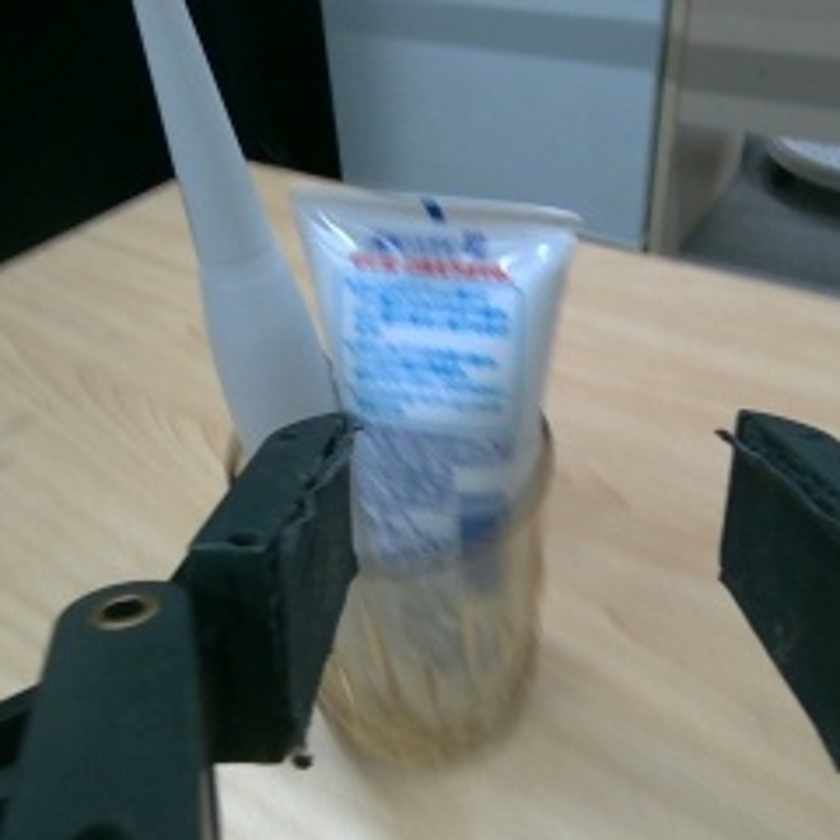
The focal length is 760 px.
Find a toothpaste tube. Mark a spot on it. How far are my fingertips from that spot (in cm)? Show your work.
Where the fingertips would meet: pixel (534, 464), depth ≈ 11.2 cm
Toothpaste tube: pixel (435, 271), depth ≈ 14.0 cm
Ahead = object depth − fingertip depth = 14.0 − 11.2 = 2.8 cm
Right of the fingertips ≈ -1.6 cm
Down from the fingertips ≈ -3.4 cm
Straight-line distance = √(ahead² + right² + down²) = √(2.8² + (-1.6)² + (-3.4)²) = 4.7 cm
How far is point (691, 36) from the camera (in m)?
1.23
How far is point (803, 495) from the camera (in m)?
0.08
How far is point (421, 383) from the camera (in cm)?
14.6
